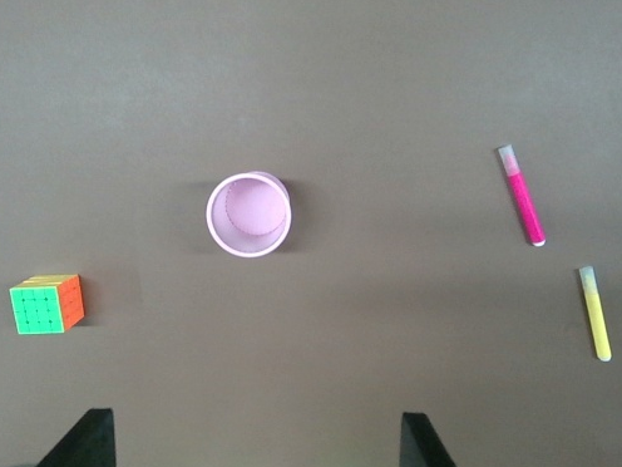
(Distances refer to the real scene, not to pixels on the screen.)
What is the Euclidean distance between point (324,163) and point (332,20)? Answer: roughly 16.2 centimeters
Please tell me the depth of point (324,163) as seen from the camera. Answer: 59.9 centimeters, roughly.
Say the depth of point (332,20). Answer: Approximately 57.1 centimeters.
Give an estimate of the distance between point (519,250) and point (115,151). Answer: About 51.9 centimeters, straight-line.
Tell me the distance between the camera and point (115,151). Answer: I'd say 59.5 centimeters.
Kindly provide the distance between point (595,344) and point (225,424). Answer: I'd say 50.6 centimeters.
